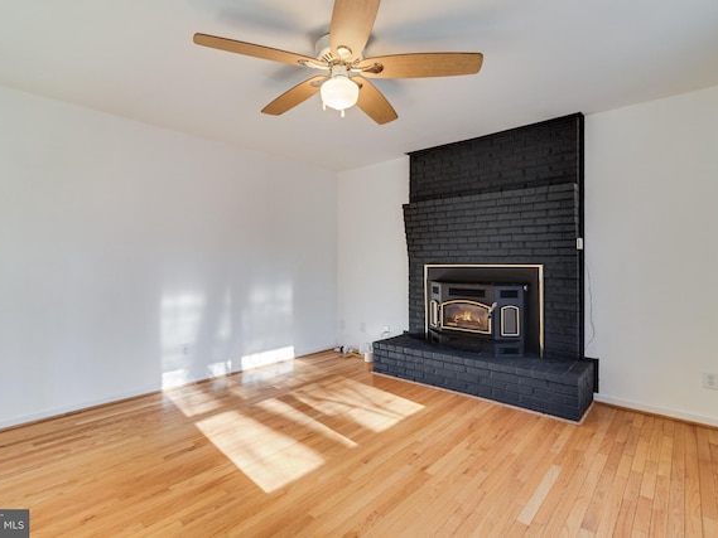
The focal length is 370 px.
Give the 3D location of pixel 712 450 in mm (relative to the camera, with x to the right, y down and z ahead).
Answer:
(2314, 1192, 2531)

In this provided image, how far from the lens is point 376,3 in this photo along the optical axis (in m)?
1.48

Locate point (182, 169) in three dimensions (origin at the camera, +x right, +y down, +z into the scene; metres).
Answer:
(-1.76, -0.99, 3.64)

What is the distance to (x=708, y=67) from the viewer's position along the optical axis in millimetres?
2570

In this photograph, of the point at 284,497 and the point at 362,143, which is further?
the point at 362,143

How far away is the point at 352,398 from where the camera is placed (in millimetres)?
3363

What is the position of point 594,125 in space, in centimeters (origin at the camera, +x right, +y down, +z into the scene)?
(206, -126, 335)

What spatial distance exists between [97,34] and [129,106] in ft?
3.40

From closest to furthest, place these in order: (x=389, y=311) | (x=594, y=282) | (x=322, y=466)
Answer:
(x=322, y=466), (x=594, y=282), (x=389, y=311)

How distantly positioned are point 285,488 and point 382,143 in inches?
130

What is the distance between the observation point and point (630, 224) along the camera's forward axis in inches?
126

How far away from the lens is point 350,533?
5.72 ft

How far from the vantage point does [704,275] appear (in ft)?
9.54

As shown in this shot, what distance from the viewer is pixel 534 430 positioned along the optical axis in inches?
110

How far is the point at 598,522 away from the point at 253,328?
3464mm

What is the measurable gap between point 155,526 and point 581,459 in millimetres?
2461

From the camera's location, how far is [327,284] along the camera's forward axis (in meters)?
5.17

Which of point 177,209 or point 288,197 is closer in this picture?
point 177,209

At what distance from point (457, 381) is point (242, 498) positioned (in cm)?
220

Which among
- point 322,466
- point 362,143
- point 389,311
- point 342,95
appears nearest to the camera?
point 342,95

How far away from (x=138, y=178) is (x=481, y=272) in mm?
3456

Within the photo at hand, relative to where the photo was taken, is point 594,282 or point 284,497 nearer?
point 284,497

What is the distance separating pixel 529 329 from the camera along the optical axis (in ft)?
11.9
